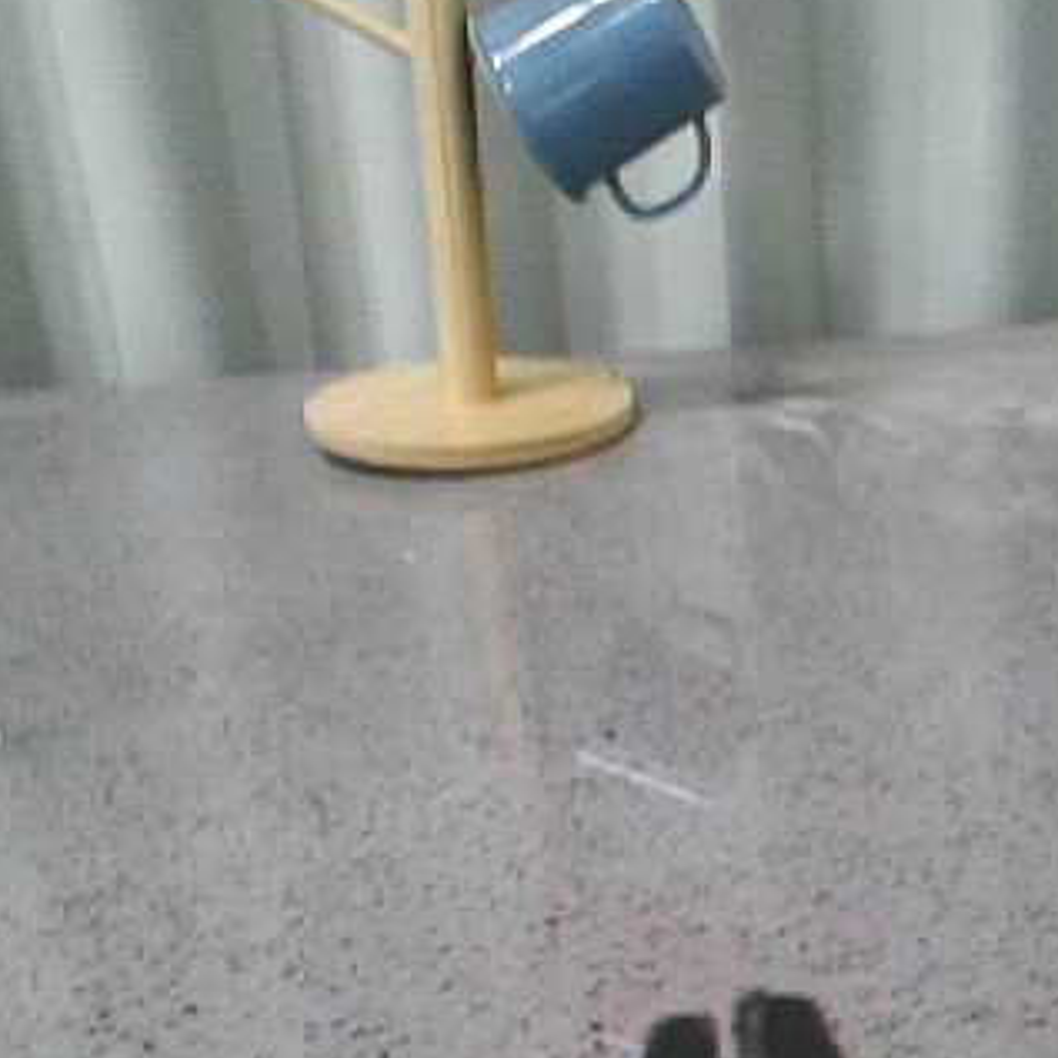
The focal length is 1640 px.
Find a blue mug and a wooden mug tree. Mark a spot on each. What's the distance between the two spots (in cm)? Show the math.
Blue mug: at (599, 71), depth ≈ 57.1 cm
Wooden mug tree: at (468, 405), depth ≈ 63.3 cm
Offset across the image ≈ 11.8 cm
Depth offset = 63.3 - 57.1 = 6.2 cm
Straight-line distance = sqrt(offset across the image^2 + depth offset^2) = sqrt(11.8^2 + 6.2^2) = 13.3 cm
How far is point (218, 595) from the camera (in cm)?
48.8
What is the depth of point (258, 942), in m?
0.310
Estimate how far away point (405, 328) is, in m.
0.777
